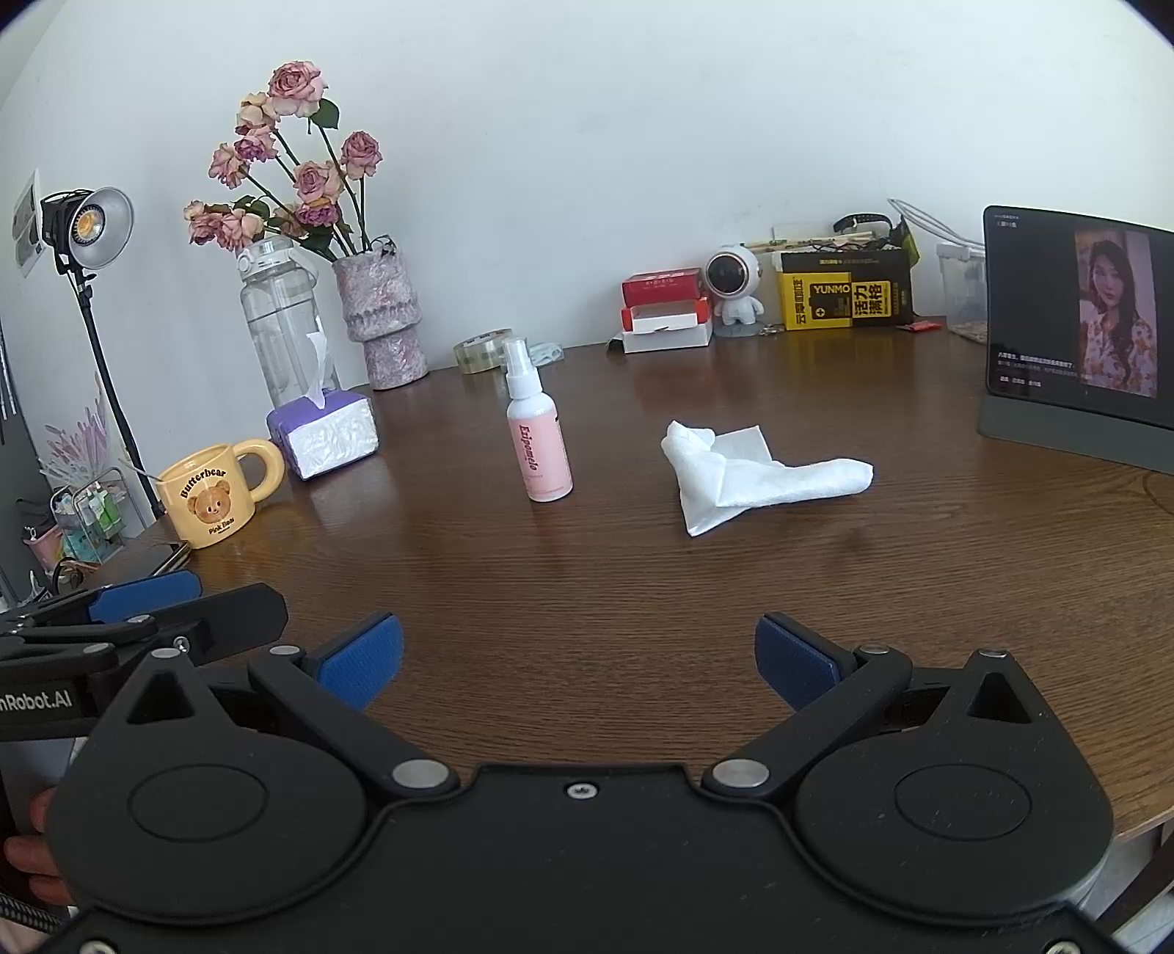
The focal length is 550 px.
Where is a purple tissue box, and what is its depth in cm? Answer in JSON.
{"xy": [336, 435], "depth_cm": 53.1}
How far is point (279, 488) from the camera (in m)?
0.54
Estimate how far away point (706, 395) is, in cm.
52.3
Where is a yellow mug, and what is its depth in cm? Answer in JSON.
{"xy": [210, 501], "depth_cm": 43.1}
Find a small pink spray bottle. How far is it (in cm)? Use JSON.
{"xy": [532, 412], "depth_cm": 35.7}
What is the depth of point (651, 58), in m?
0.62
